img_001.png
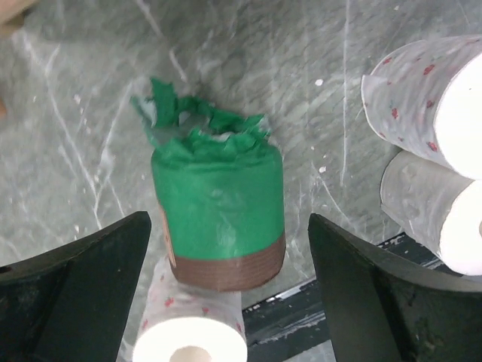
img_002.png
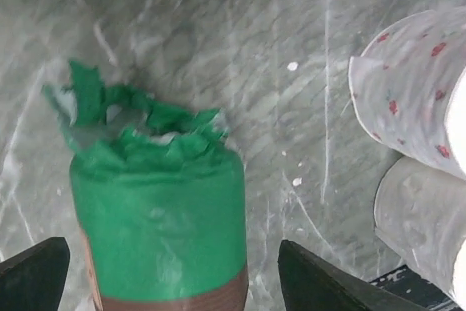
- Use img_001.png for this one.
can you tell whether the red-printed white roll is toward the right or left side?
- right
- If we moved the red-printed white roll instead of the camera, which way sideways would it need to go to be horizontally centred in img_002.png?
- left
